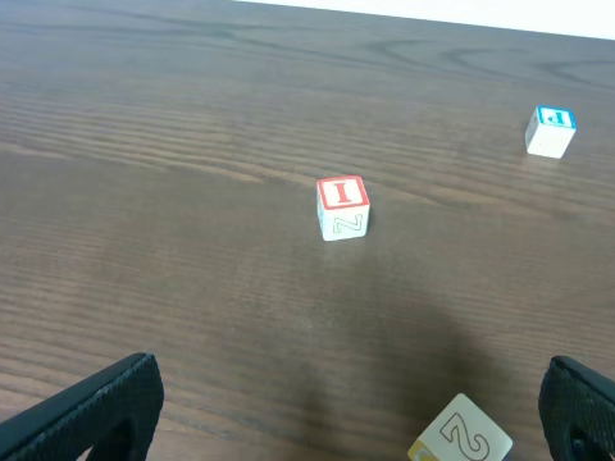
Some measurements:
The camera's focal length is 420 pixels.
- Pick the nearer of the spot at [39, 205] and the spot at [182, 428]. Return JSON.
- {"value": "spot at [182, 428]"}
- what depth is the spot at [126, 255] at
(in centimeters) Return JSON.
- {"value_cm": 27.9}
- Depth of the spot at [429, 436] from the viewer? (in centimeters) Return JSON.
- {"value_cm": 17.1}
